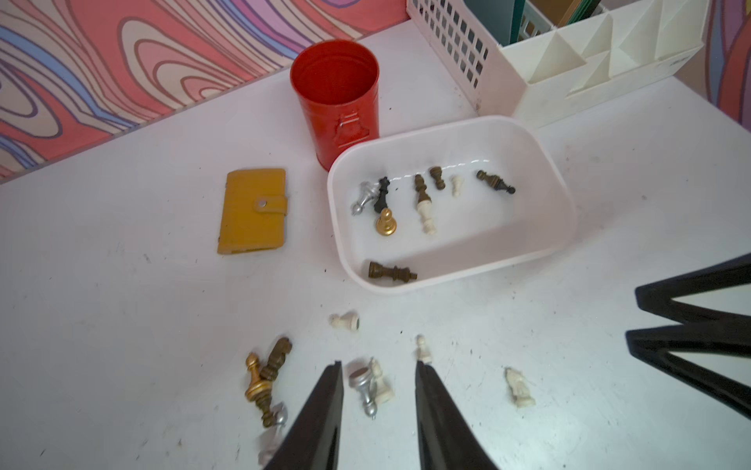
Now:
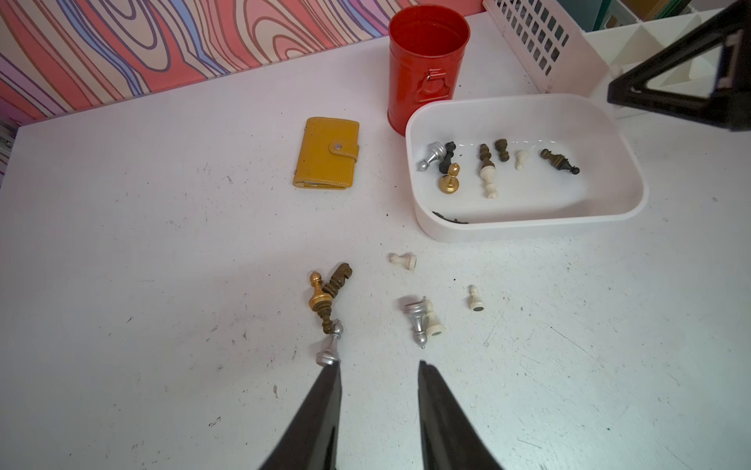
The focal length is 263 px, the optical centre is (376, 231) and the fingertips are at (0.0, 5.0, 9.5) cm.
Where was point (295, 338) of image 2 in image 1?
[236, 434]
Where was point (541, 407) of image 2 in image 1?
[499, 457]
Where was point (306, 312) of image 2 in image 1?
[245, 403]
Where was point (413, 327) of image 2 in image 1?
[361, 397]
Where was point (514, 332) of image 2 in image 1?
[465, 379]
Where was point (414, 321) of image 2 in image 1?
[361, 392]
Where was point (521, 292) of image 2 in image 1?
[469, 333]
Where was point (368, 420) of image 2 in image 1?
out of view
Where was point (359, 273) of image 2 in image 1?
[300, 344]
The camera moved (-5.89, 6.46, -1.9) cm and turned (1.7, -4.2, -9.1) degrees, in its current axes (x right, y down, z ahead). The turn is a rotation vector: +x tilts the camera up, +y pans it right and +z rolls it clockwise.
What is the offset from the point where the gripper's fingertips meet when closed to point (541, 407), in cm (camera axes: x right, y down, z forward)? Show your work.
In image 1: (499, 457)
Lens distortion: small
Without the rotation = (499, 457) rotated by (-1.7, 4.2, 9.1) degrees = (486, 498)
Shift in y = 498 - 407 = 91 px
Pixels from centre = 498 - 231 = 267 px
Depth = (focal length * move down - pixels from centre * move ahead) / shift = (263 * 6.46 - 267 * (-1.9)) / 91 = (1698.98 - (-507.3)) / 91 = 2206.28 / 91 = 24.2 cm
Right of the camera ≈ 15.2 cm
Down from the camera ≈ 15.2 cm
From the fingertips = (right, down, depth) - fingertips = (15.2, 15.2, 24.2) - (0.0, 5.0, 9.5) = (15.2, 10.2, 14.7) cm
Between the fingers? no
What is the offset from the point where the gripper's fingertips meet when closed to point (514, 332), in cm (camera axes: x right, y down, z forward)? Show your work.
In image 1: (465, 379)
Lens distortion: small
Without the rotation = (465, 379) rotated by (-1.7, 4.2, 9.1) degrees = (462, 408)
Shift in y = 408 - 332 = 76 px
Pixels from centre = 408 - 231 = 177 px
Depth = (focal length * move down - pixels from centre * move ahead) / shift = (263 * 6.46 - 177 * (-1.9)) / 76 = (1698.98 - (-336.3)) / 76 = 2035.28 / 76 = 26.8 cm
Right of the camera ≈ 14.0 cm
Down from the camera ≈ 9.7 cm
From the fingertips = (right, down, depth) - fingertips = (14.0, 9.7, 26.8) - (0.0, 5.0, 9.5) = (14.0, 4.7, 17.3) cm
Between the fingers? no
